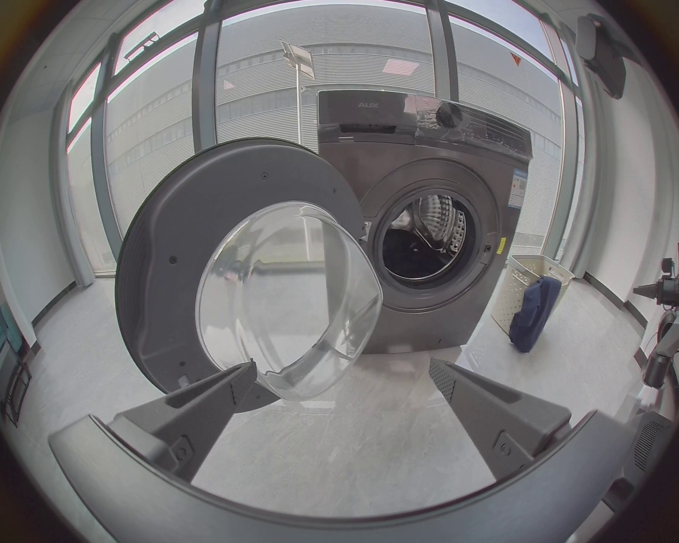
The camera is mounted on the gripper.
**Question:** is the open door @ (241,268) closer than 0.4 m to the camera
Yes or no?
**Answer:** Yes.

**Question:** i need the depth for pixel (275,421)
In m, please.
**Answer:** Around 0.463 m.

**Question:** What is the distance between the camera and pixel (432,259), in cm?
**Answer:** Around 69.8 cm.

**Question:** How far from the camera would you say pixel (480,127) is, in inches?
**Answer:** Around 11.5 in.

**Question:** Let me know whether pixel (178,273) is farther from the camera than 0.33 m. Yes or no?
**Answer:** No.

